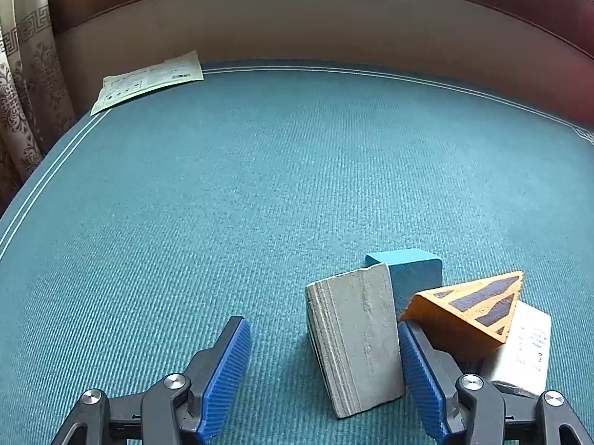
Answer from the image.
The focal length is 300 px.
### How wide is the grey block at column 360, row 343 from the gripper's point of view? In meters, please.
0.030 m

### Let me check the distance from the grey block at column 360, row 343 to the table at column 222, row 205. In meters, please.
0.117 m

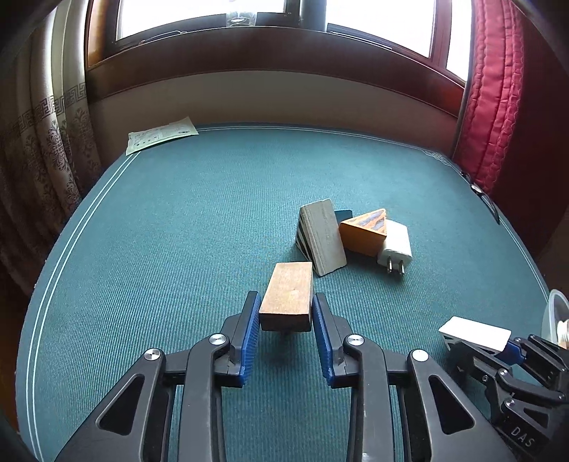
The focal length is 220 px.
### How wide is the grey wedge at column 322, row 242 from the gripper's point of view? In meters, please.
0.036 m

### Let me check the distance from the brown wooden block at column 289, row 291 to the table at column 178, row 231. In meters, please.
0.132 m

